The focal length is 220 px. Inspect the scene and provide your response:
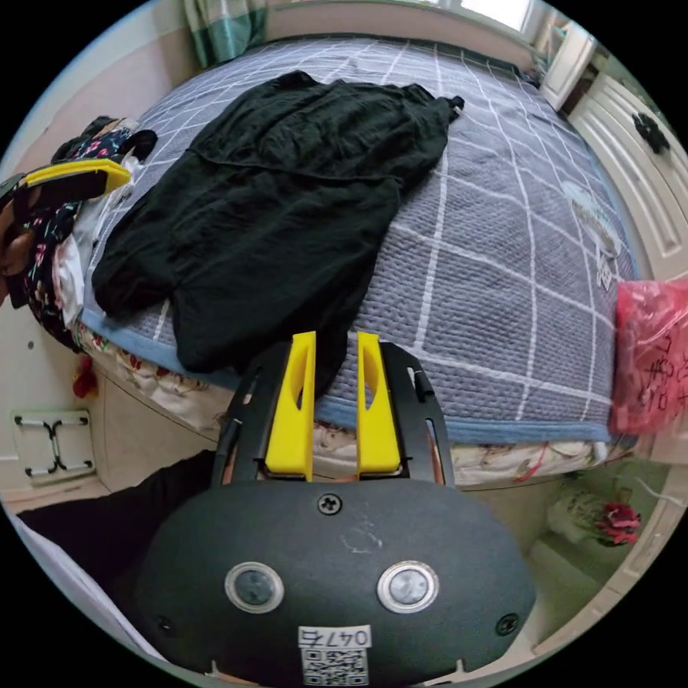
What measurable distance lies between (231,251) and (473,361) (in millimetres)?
323

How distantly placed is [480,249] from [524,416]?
232 millimetres

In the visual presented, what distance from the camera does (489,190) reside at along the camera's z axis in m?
0.256

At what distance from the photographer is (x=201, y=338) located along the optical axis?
8.44 inches

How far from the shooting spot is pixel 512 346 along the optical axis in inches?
9.09

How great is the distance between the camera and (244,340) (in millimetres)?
215

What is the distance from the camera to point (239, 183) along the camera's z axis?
0.243 meters

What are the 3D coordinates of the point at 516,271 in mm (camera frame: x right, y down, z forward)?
(247, -103, 241)

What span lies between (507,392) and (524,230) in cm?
25.9

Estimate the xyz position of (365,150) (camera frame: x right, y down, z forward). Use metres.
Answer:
(0.032, -0.296, 0.251)

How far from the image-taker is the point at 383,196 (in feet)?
0.775

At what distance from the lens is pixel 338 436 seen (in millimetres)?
231

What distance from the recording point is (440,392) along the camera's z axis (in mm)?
225

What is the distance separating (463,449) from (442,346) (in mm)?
132

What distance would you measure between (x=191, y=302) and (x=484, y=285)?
372mm

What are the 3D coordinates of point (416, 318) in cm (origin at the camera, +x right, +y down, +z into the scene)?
(8.2, -2.9, 23.8)

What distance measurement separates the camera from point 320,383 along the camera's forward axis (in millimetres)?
220

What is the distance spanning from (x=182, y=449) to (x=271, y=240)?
34.76 inches
